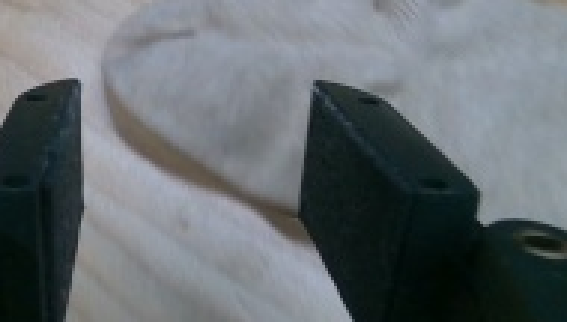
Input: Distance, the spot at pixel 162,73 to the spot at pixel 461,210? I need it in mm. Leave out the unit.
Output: 92
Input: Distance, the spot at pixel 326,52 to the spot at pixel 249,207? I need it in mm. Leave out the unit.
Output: 42
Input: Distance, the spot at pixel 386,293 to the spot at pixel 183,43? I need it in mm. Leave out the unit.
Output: 93
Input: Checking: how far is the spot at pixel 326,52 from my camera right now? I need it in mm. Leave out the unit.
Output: 162
